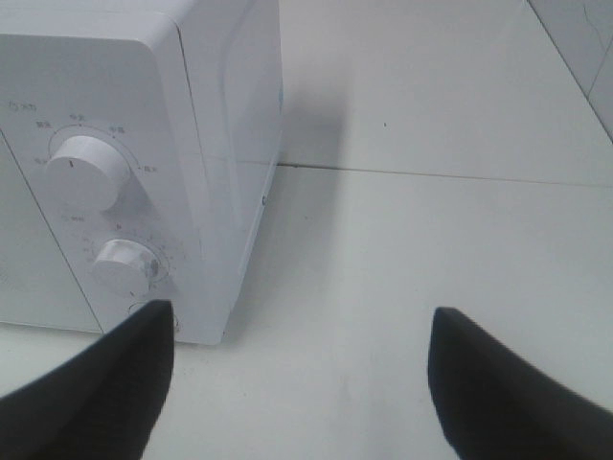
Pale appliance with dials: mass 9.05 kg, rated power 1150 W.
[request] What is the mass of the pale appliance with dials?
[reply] 9.05 kg
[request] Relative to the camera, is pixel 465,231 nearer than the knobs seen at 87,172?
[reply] No.
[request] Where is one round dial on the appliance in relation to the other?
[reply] One round dial is below the other on the front of the appliance.
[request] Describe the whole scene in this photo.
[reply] A pale box-shaped appliance with round dials on its front stands at the left on a plain, light surface. The rest of the surface is empty, with a light wall or panel behind it. Two dark, blurry gripper fingers reach in from the bottom edge.
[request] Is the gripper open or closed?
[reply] It is open.
